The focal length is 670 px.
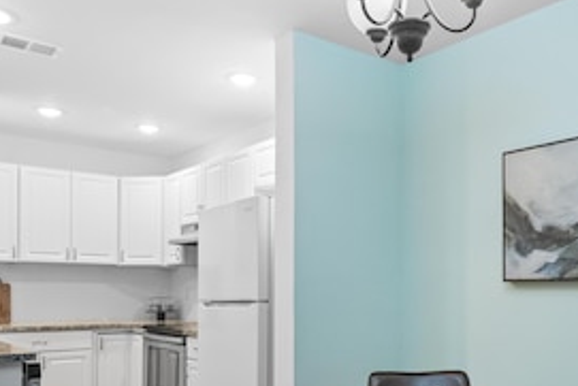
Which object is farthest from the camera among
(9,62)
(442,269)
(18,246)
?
(18,246)

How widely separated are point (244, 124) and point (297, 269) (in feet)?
7.08

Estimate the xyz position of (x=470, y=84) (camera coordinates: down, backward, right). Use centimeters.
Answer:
(-54, -331, 92)

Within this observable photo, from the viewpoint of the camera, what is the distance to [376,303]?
345 cm

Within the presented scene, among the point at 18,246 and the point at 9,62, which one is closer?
the point at 9,62

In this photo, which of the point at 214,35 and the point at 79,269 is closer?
the point at 214,35

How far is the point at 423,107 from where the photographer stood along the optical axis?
3.57 metres

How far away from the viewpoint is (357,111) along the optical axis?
353 cm

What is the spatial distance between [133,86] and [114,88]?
139 mm

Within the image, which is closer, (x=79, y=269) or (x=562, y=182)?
(x=562, y=182)

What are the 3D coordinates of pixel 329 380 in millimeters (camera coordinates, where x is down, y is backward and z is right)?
(931, -3217, 207)

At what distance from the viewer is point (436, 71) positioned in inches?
139

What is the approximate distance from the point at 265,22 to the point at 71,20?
35.4 inches

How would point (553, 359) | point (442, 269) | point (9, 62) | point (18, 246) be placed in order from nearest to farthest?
point (553, 359), point (442, 269), point (9, 62), point (18, 246)

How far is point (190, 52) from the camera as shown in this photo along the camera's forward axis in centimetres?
371

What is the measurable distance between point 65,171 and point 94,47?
2015 mm

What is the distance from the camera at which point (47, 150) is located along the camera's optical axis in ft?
19.0

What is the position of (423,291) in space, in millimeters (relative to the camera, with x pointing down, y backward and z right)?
(520, -3418, 715)

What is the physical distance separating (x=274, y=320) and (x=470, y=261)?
3.40 ft

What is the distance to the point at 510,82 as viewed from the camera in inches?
122

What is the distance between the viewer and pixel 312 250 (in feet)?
10.7

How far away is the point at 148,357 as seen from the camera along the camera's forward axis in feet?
16.6

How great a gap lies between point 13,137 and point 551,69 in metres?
4.32
